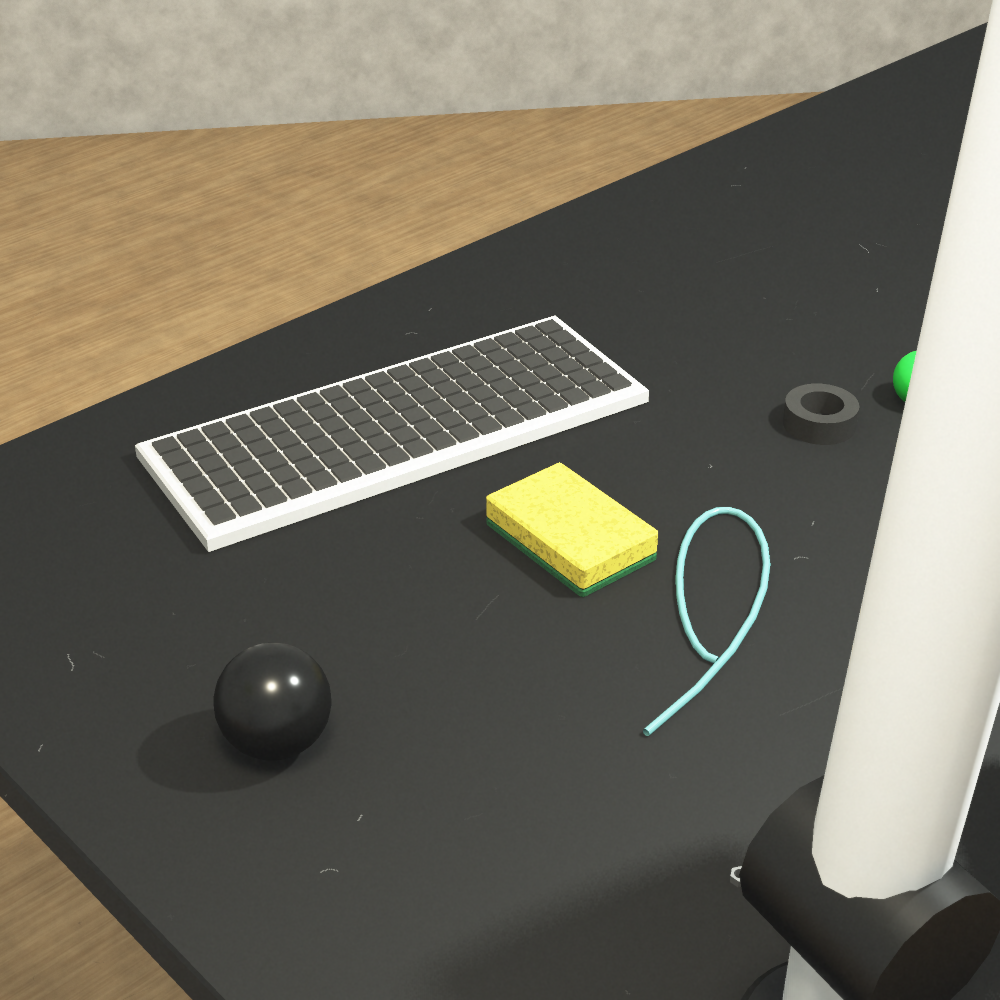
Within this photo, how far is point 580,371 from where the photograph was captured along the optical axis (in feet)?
4.201

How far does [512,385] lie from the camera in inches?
49.77

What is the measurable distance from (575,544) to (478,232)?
2325 mm

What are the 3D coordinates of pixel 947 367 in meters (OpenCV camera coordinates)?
(0.148, -0.044, 0.556)

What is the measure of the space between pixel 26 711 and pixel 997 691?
0.599 m

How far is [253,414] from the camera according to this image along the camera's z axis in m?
1.232

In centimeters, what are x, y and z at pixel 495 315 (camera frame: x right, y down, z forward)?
(-0.4, -15.1, 138.2)

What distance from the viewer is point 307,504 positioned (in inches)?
45.25

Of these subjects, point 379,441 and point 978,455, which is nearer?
point 978,455

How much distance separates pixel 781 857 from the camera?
0.713 m

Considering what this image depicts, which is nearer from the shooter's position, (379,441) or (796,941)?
(796,941)

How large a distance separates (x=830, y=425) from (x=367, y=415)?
336mm

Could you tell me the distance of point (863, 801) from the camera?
66.1cm

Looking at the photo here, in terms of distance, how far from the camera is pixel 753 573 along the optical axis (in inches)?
43.71

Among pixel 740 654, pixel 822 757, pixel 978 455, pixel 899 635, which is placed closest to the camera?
pixel 978 455

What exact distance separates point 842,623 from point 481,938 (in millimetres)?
337

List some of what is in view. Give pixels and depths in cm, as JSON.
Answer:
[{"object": "ball", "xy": [272, 701], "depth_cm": 92.9}, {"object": "keyboard", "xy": [383, 430], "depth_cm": 121.5}]

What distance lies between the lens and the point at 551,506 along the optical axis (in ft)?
3.700
